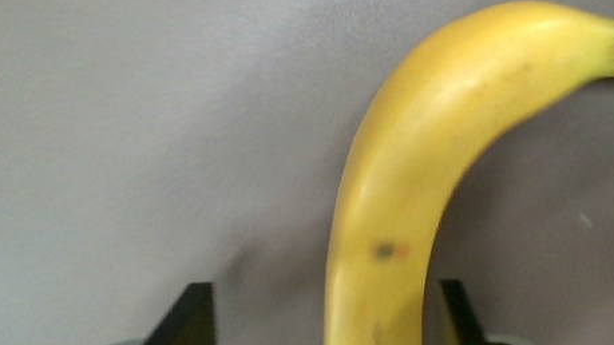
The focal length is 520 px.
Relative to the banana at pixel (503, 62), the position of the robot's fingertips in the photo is lower.
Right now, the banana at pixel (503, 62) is 4 inches from the gripper tips.
